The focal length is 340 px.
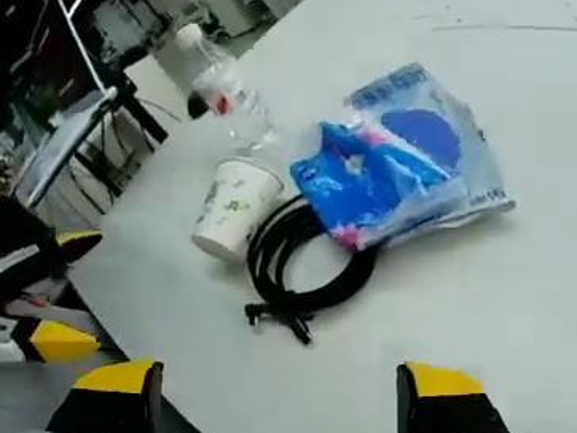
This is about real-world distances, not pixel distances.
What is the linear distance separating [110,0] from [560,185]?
5.773 m

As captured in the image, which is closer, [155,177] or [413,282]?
[413,282]

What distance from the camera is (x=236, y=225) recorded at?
28.6 cm

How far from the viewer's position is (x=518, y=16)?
344mm

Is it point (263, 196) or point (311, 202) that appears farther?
point (263, 196)

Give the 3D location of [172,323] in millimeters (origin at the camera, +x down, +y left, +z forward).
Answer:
(108, 113, 308)

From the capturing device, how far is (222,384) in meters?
0.241

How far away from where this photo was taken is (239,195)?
0.956 ft

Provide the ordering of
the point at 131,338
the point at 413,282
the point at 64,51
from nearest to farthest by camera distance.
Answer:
the point at 413,282
the point at 131,338
the point at 64,51

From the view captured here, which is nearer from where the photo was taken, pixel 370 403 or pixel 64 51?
pixel 370 403

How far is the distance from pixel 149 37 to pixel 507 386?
5.666 metres

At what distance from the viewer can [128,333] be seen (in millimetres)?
329

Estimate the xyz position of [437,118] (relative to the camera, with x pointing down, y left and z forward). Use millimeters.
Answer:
(-92, -143, 290)

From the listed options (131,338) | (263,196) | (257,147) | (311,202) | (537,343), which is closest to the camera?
(537,343)

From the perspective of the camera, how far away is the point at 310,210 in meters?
0.299

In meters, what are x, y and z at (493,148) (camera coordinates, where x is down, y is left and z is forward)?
(-0.058, -0.181, 0.252)

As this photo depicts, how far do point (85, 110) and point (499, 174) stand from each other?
0.699 metres

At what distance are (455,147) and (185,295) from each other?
0.292 m

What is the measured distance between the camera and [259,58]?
66.4 centimetres

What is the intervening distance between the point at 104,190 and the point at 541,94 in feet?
6.131

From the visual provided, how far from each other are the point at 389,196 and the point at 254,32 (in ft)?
13.223

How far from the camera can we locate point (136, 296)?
363 millimetres

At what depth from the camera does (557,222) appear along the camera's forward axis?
18.7cm
